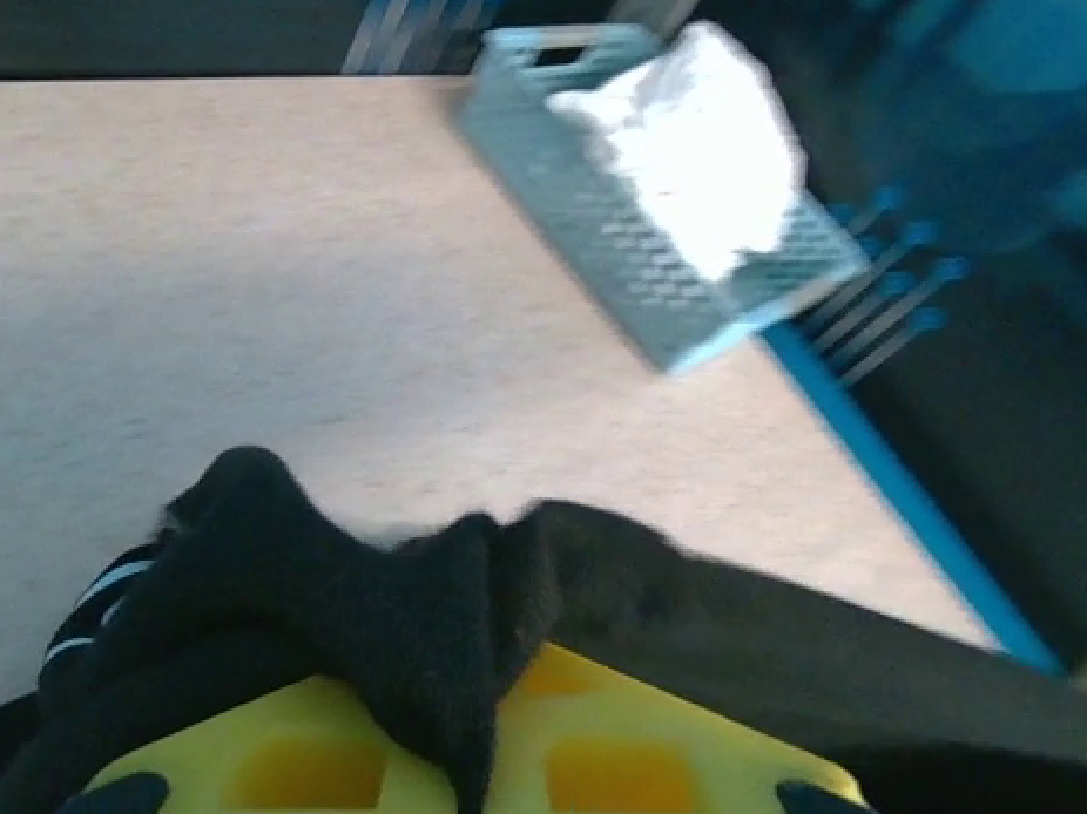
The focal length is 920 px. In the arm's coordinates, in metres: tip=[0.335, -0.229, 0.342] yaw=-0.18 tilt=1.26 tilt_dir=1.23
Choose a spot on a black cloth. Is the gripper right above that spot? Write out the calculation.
Black cloth: pixel (388, 582)
Where the gripper would land: (470, 681)
Offset right in the image: about -0.015 m
Offset up in the image: about 0.001 m
Image right, in the arm's axes = (cos(yaw), sin(yaw)) = (cos(-0.18), sin(-0.18)) = (0.984, -0.179)
Image up, in the arm's axes = (-sin(yaw), cos(yaw)) = (0.179, 0.984)
Move = offset right * image right + offset up * image up = -0.015 * (0.984, -0.179) + 0.001 * (0.179, 0.984) = (-0.015, 0.004) m
New position = tip + move = (0.335, -0.229) + (-0.015, 0.004) = (0.320, -0.225) m
Length of the move = sqrt((-0.015)^2 + 0.004^2) = 0.016 m
Lined up (within 0.02 m)? 0.016 < 0.02, so yes
